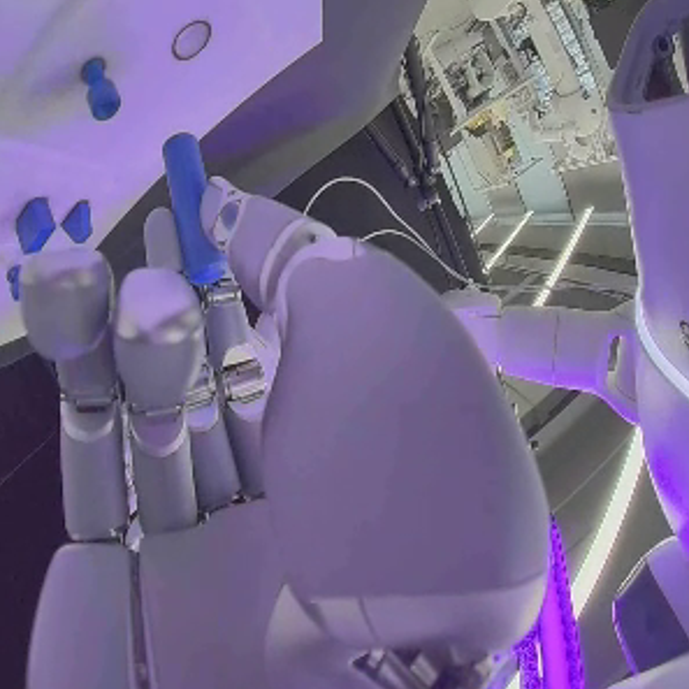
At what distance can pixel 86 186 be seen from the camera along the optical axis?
0.143 m

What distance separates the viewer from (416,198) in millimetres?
668

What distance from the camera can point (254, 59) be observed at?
6.64 inches

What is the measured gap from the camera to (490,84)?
2.677 metres

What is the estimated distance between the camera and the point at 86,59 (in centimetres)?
7.5

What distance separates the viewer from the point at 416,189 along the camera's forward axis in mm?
665

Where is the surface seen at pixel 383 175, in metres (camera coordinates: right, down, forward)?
(0.093, -0.297, 0.649)

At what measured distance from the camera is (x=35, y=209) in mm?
109

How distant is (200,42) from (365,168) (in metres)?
0.563

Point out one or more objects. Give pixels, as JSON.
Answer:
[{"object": "blue peg", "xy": [191, 202]}]

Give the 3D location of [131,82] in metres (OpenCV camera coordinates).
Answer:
(-0.102, -0.102, 0.106)

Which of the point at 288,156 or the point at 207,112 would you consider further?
the point at 288,156

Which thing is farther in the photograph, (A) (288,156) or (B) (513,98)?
(B) (513,98)

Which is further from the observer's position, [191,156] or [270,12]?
[270,12]

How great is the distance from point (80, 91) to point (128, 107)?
37 millimetres

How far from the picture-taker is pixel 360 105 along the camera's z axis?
445 mm

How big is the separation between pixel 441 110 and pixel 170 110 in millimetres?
3321

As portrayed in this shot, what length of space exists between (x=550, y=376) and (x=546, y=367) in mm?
13
